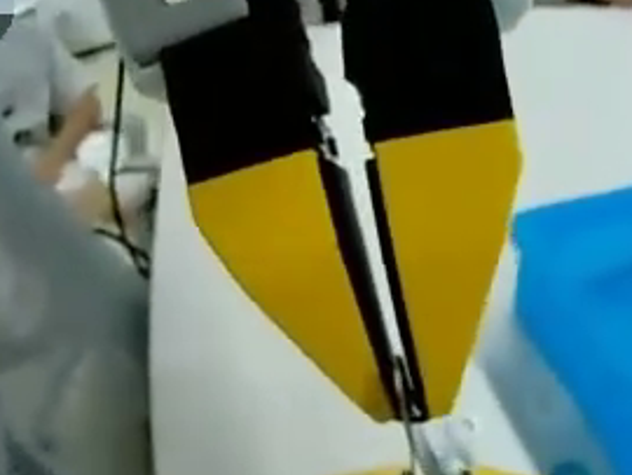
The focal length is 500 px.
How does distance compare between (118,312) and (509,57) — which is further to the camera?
(509,57)

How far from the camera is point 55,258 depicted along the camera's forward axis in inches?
9.43

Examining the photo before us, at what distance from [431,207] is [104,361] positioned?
0.733 feet

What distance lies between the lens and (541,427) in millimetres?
182

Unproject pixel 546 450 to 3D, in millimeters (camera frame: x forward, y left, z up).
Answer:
(173, -89, -89)

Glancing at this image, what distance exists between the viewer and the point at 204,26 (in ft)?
0.243

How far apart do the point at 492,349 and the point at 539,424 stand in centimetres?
4.5

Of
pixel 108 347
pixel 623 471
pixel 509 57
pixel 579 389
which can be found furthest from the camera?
pixel 509 57

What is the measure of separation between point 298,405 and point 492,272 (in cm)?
16.0

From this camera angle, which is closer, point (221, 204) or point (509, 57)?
point (221, 204)

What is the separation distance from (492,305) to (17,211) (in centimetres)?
25.1

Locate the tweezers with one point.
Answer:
(373, 246)

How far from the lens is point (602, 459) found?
162 mm

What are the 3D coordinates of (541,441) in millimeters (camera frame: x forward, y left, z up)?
(176, -89, -85)

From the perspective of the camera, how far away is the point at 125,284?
0.935 feet

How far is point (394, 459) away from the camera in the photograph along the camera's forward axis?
184mm

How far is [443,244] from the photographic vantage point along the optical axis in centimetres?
7.2

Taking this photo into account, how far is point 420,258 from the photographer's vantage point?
7.3 cm
